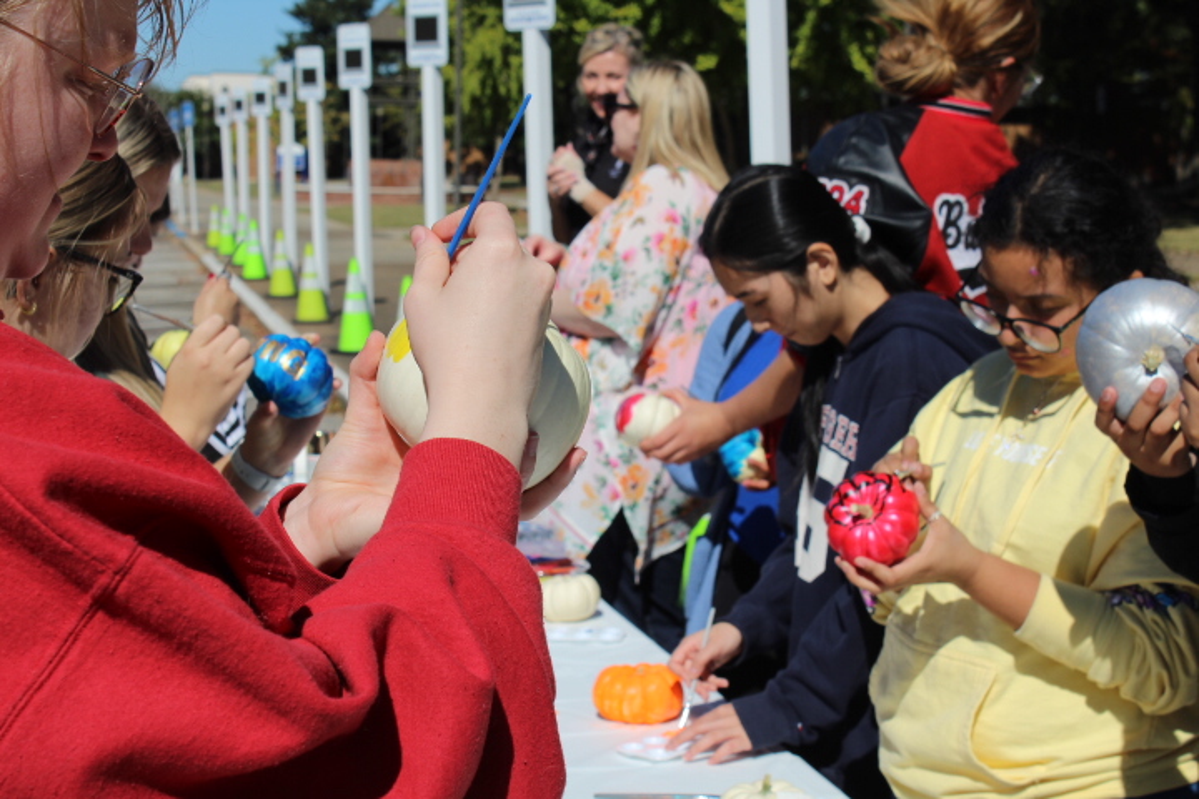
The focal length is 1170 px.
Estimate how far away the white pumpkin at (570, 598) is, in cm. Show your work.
Edge pixels: (542, 598), (600, 598)
Real size ≈ 16.0 cm
Size in pixels = 600 - 542 = 58 px
Depth = focal length * real size / size in pixels = 1170 * 16.0 / 58 = 322.8 cm
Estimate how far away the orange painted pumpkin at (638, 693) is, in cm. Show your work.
Edge pixels: (592, 694), (683, 694)
Real size ≈ 19.7 cm
Size in pixels = 683 - 592 = 91 px
Depth = focal length * real size / size in pixels = 1170 * 19.7 / 91 = 253.3 cm
